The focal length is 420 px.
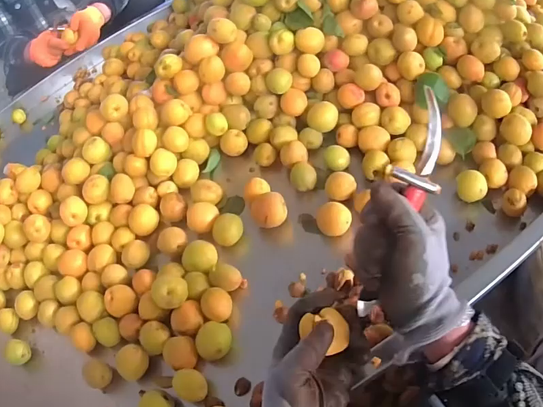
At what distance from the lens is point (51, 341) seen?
0.563 metres

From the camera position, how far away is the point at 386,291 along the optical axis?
0.337 meters

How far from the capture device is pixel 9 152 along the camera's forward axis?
3.136ft

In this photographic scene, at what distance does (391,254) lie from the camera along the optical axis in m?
0.329

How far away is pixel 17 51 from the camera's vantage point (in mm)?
963

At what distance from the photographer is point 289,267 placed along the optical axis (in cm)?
59.8

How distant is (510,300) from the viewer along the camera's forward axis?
0.818 meters

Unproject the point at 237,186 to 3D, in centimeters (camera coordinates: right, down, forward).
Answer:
(-5.4, -2.7, 67.4)

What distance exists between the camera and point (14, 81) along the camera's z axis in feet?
3.412

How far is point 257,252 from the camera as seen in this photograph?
0.613 m

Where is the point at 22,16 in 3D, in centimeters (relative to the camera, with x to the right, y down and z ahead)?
(-70.9, -58.0, 98.8)

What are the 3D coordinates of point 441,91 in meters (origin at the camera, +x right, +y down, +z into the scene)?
(0.260, -0.177, 0.592)

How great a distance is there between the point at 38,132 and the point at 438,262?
1.034 m
